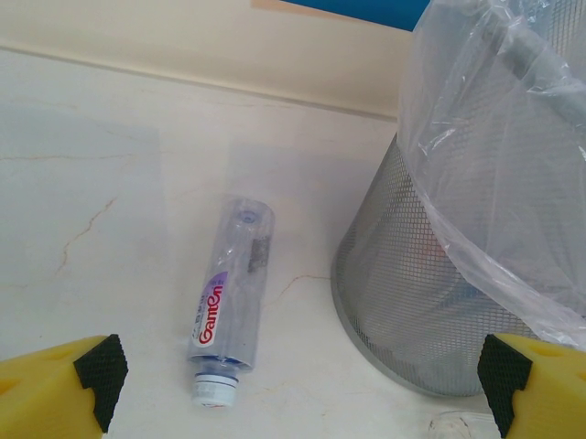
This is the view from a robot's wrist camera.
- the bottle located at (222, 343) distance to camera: 0.271 metres
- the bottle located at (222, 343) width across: 0.054 metres
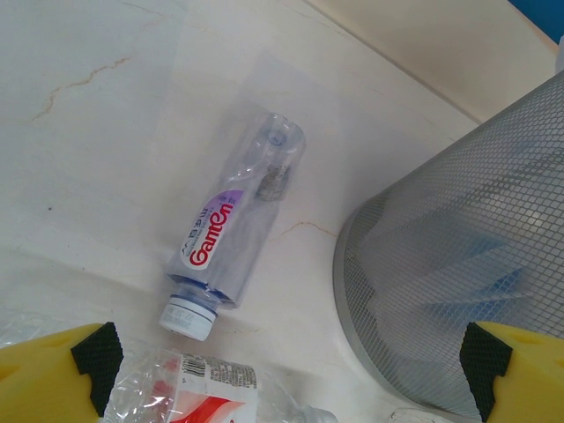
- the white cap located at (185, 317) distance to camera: 0.209 metres
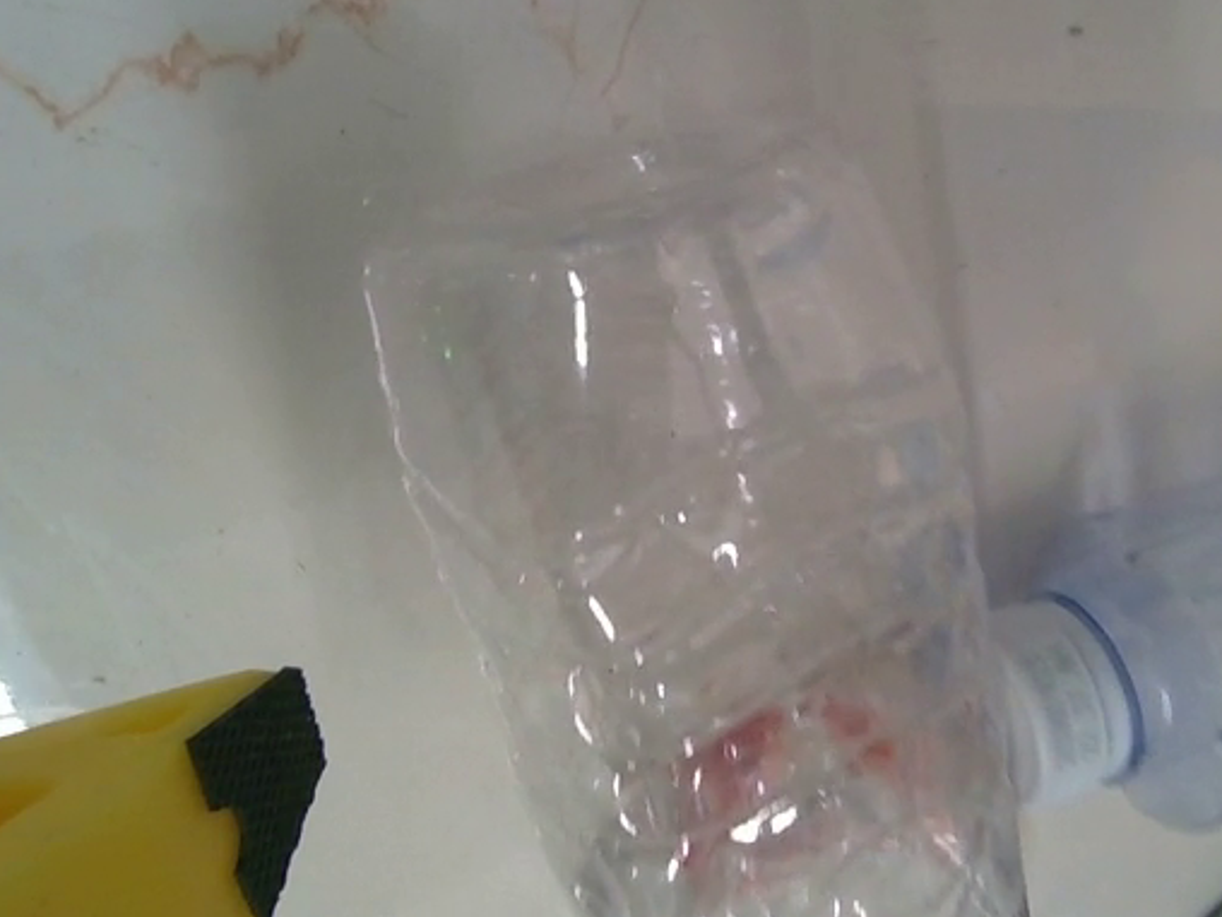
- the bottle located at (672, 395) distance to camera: 0.154 metres
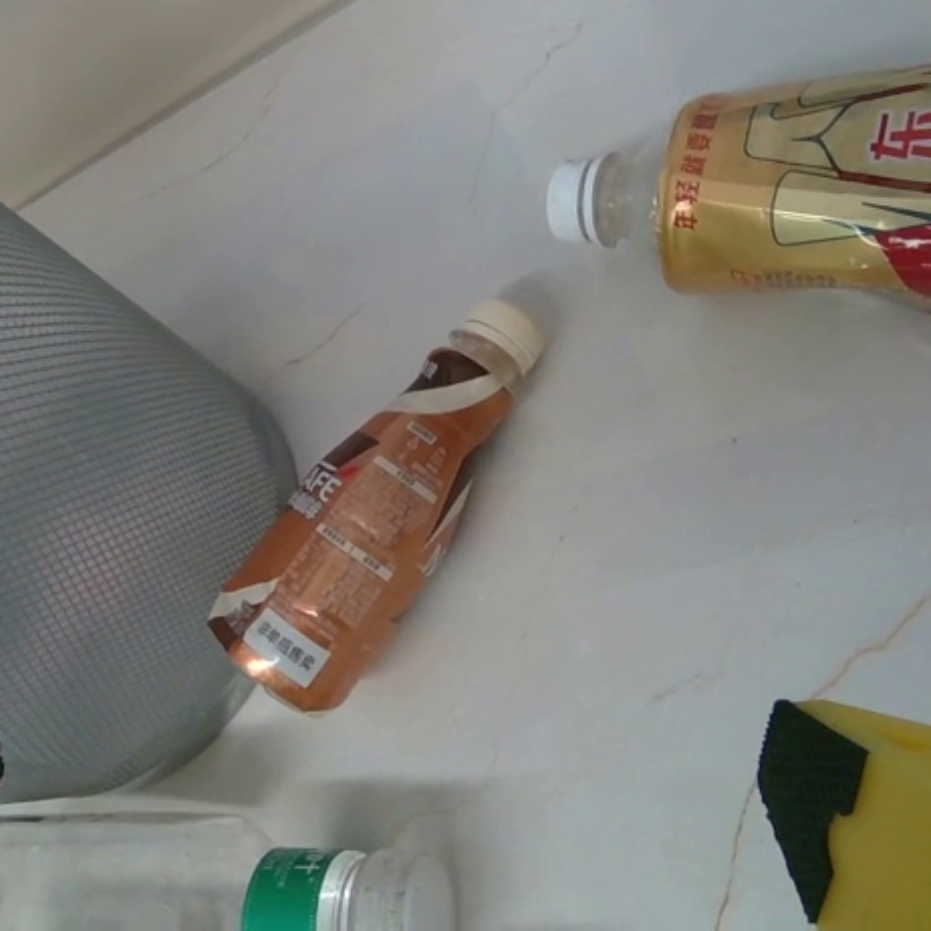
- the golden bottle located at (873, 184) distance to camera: 0.210 metres
